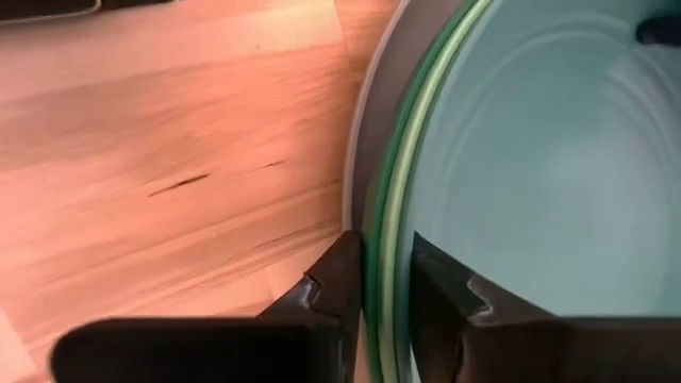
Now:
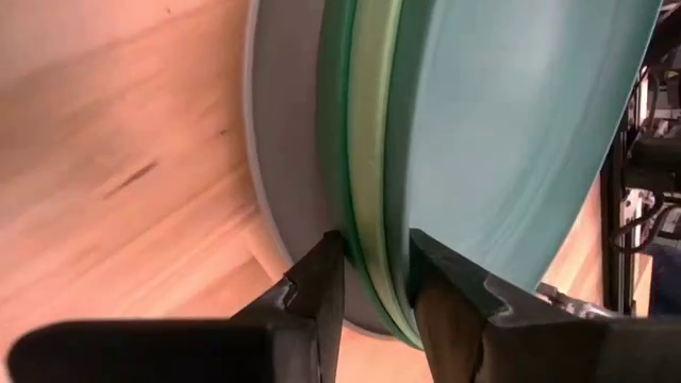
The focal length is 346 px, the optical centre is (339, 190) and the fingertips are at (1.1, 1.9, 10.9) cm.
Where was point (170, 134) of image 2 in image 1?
[231, 151]
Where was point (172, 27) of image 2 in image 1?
[259, 62]
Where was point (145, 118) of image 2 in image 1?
[212, 132]
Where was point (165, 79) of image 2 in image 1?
[241, 103]
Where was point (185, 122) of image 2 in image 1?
[248, 144]
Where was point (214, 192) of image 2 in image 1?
[257, 216]
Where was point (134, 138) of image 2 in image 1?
[197, 147]
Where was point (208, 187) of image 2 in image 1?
[252, 209]
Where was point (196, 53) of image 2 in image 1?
[274, 87]
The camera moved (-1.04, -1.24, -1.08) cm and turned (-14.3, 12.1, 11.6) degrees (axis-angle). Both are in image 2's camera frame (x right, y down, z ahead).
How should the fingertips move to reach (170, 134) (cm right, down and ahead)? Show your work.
Same point in image 1: (231, 151)
Lens distortion: small
Corrected for the turn = (231, 151) rotated by (14.3, -12.1, -11.6) degrees = (118, 86)
Disparity in x = 118 − 170 = -52 px
Pixels from centre = 118 − 339 = -221 px
Depth = (focal length × move right − pixels from centre × move ahead) / disparity = (346 × (-1.04) − (-221) × (-1.08)) / (-52) = (-359.84 − 238.68) / (-52) = -598.52 / (-52) = 11.5 cm
Right of the camera = (x − centre x) × depth / focal length = (170 − 339) × 11.5 / 346 = -5.6 cm
Down from the camera = (y − centre y) × depth / focal length = (134 − 190) × 11.5 / 346 = -1.9 cm
Offset = (right, down, depth) − fingertips = (-5.6, -1.9, 11.5) − (1.1, 1.9, 10.9) = (-6.7, -3.8, 0.6) cm
Between the fingers? no
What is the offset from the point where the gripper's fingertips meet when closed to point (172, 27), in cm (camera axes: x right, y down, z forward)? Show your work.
Same point in image 1: (259, 62)
Lens distortion: small
Corrected for the turn = (259, 62) rotated by (14.3, -12.1, -11.6) degrees = (118, -34)
Disparity in y = -34 − 27 = -61 px
Pixels from centre = -34 − 190 = -224 px
Depth = (focal length × move down − pixels from centre × move ahead) / disparity = (346 × (-1.24) − (-224) × (-1.08)) / (-61) = (-429.04 − 241.92) / (-61) = -670.96 / (-61) = 11.0 cm
Right of the camera = (x − centre x) × depth / focal length = (172 − 339) × 11.0 / 346 = -5.3 cm
Down from the camera = (y − centre y) × depth / focal length = (27 − 190) × 11.0 / 346 = -5.2 cm
Offset = (right, down, depth) − fingertips = (-5.3, -5.2, 11.0) − (1.1, 1.9, 10.9) = (-6.4, -7.1, 0.1) cm
Between the fingers? no
